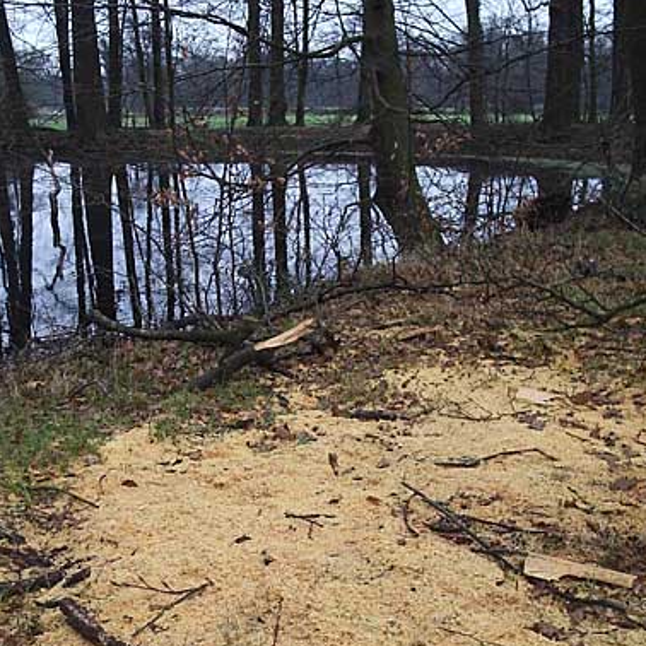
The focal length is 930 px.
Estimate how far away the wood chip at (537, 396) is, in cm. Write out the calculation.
Edge pixels: (516, 393), (553, 400)
Real size ≈ 19.5 cm
Apparent size = √((553 - 516)² + (400 - 393)²) = 38 px
Distance from the camera = focal length × real size / apparent size = 930 × 19.5 / 38 = 477.2 cm
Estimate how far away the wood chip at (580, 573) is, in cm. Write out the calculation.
Edge pixels: (523, 564), (634, 584)
Real size ≈ 37.4 cm
Apparent size = √((634 - 523)² + (584 - 564)²) = 113 px
Distance from the camera = focal length × real size / apparent size = 930 × 37.4 / 113 = 307.8 cm
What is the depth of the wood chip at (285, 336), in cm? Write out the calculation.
Edge pixels: (255, 351), (316, 322)
Real size ≈ 41.0 cm
Apparent size = √((316 - 255)² + (351 - 322)²) = 68 px
Distance from the camera = focal length × real size / apparent size = 930 × 41.0 / 68 = 560.7 cm
